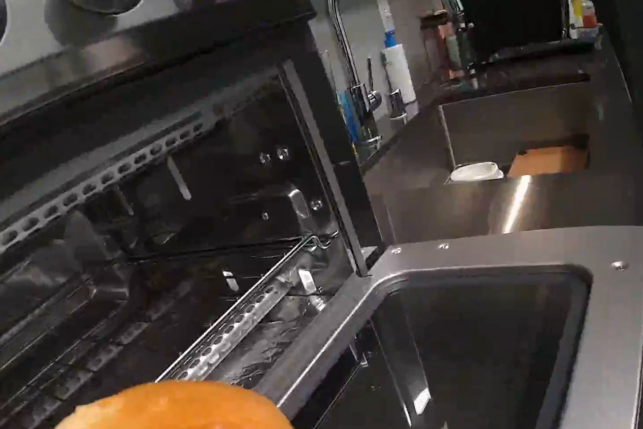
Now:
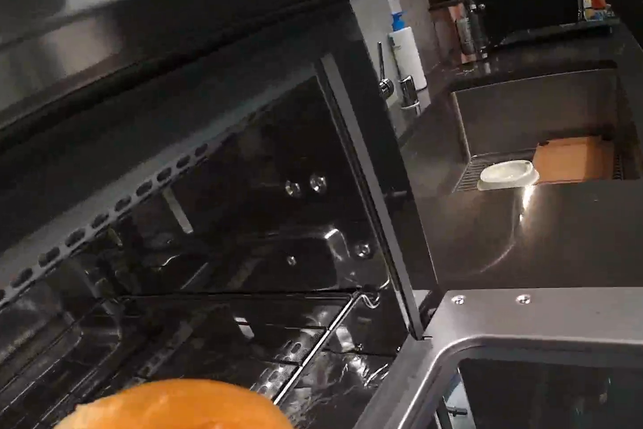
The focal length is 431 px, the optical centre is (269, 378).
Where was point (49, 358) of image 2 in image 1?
[65, 309]
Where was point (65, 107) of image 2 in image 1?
[114, 79]
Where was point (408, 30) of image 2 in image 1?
[399, 47]
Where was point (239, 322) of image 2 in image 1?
[227, 276]
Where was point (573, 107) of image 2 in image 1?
[551, 119]
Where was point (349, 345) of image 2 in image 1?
[312, 287]
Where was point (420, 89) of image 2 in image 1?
[409, 102]
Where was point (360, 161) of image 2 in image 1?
[312, 135]
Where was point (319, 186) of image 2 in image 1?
[284, 156]
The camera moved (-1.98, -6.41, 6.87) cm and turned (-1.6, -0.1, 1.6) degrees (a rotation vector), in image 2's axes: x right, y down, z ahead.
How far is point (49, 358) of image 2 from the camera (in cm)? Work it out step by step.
Same point in image 1: (65, 309)
Lens distortion: too large to triangulate
Depth by eye ~ 39.6 cm
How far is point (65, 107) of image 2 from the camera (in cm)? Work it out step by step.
Same point in image 1: (114, 79)
Lens distortion: too large to triangulate
Depth by eye ~ 9.4 cm
